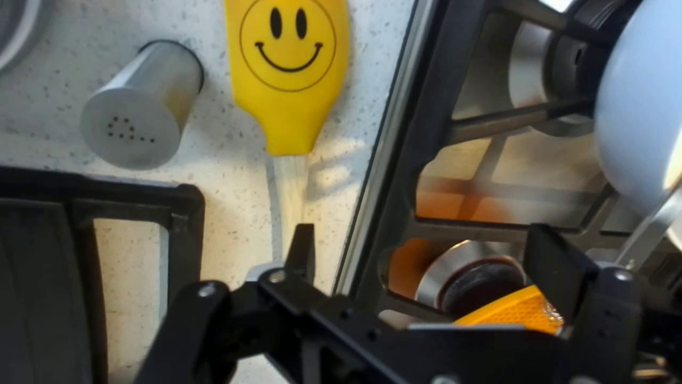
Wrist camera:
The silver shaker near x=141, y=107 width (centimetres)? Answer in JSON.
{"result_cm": 3.4}
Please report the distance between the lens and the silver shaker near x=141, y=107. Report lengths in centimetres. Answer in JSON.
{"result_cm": 13.6}
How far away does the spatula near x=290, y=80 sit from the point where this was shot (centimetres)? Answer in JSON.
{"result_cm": 20.6}
